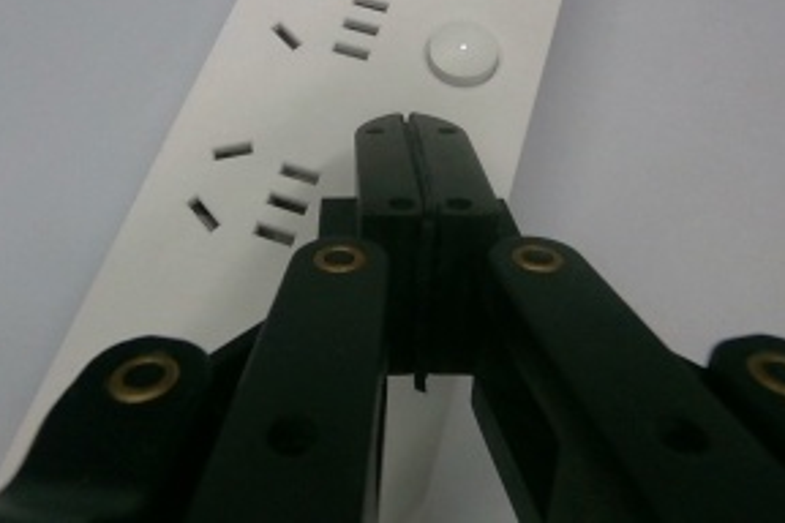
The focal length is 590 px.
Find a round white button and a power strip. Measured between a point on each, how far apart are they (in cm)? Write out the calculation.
Round white button: at (464, 50), depth ≈ 12.4 cm
Power strip: at (238, 211), depth ≈ 11.6 cm
Offset across the image ≈ 5.7 cm
Depth offset = 12.4 − 11.6 = 0.8 cm
Distance = √(offset across the image² + depth offset²) = √(5.7² + 0.8²) = 5.8 cm
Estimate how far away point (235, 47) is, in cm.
13.0
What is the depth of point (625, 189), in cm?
14.4
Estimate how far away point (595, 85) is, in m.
0.156
